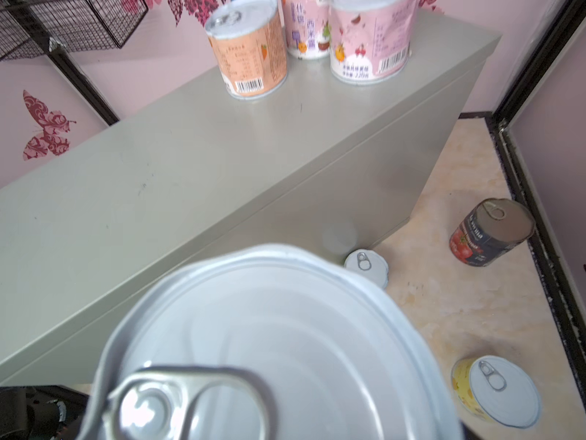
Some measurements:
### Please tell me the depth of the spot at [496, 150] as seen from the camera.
~619 mm

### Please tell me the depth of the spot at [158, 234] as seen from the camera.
~196 mm

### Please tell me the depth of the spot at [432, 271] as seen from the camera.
~504 mm

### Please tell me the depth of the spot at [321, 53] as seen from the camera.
~275 mm

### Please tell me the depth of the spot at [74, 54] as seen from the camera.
~652 mm

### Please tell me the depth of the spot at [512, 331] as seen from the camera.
~449 mm

